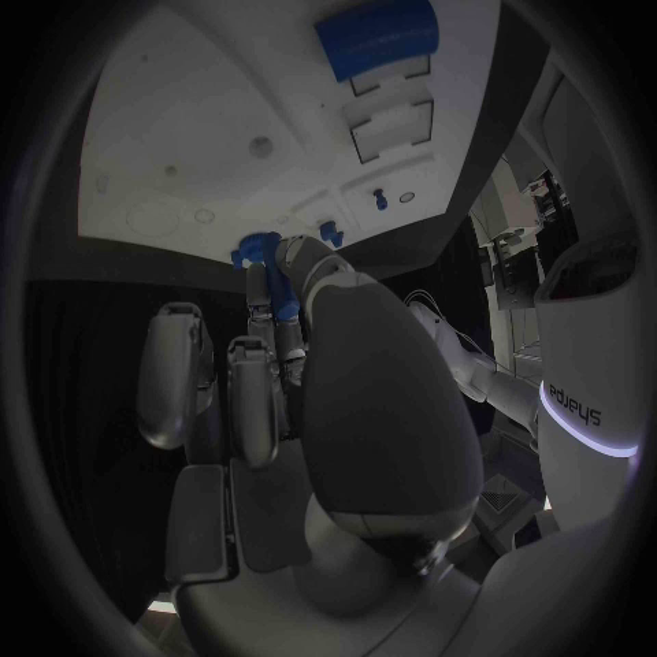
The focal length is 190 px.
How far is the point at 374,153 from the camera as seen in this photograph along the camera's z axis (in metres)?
0.13

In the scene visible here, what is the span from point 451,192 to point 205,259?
40.7cm

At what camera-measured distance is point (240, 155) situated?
0.11m

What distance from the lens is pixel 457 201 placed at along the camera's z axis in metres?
0.25

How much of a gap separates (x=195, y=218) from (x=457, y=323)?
1.57 meters

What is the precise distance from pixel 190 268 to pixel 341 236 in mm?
269

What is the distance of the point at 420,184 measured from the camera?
0.19m

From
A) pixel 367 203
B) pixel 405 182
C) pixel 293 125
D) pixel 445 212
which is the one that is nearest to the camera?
pixel 293 125

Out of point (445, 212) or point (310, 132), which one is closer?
point (310, 132)

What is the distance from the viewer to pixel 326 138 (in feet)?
0.42

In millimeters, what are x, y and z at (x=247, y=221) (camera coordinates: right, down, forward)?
(-99, -110, 208)

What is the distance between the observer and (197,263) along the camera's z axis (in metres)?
0.27

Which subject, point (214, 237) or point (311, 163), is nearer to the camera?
point (311, 163)

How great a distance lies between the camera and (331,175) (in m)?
0.17

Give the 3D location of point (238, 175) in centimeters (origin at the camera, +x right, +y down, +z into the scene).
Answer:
(-7.6, -10.8, 13.2)

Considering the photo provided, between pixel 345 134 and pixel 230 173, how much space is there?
0.337 feet

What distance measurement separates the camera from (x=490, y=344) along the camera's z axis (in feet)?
3.44

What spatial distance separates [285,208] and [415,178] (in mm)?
164

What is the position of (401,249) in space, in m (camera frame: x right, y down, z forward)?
(0.204, -0.166, 0.446)

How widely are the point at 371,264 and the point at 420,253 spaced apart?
0.16 m

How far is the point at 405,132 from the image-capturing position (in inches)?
4.26

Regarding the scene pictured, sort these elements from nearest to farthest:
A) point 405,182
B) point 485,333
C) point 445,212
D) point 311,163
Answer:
1. point 311,163
2. point 405,182
3. point 445,212
4. point 485,333

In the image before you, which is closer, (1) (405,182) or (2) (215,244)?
(1) (405,182)
